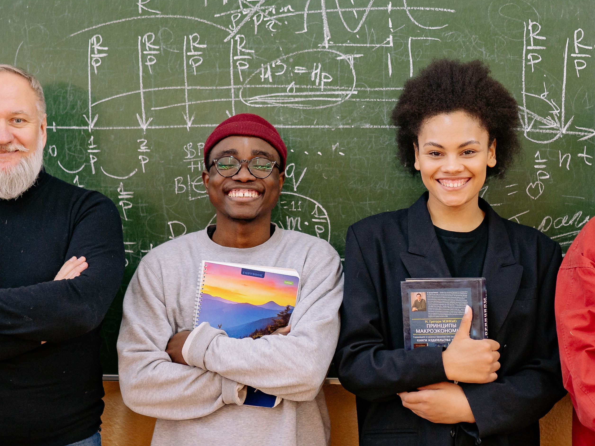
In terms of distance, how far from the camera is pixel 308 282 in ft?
7.68

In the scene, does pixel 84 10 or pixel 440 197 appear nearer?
pixel 440 197

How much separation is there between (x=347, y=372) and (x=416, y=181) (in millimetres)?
911

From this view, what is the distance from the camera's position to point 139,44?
2.81m

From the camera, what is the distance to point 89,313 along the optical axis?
2213 mm

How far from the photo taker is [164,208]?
9.17 ft

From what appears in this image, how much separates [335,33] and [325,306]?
1066 millimetres

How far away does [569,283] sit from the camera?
2066mm

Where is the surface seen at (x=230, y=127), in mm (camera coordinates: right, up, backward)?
(-209, 306, -2406)

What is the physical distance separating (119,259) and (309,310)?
61 cm

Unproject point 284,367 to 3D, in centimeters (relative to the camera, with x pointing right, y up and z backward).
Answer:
(-3, -42, -216)

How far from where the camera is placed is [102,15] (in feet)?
9.24

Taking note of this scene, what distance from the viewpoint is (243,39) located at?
279 cm

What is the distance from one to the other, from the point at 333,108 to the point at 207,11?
1.94 ft

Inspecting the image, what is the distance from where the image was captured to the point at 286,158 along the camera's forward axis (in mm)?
2625

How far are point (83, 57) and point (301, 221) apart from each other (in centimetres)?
101

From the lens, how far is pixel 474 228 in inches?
90.9

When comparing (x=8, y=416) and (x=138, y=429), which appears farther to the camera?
(x=138, y=429)

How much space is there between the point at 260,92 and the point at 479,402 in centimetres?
138

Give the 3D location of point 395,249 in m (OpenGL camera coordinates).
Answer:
(0.30, -0.08, -2.26)
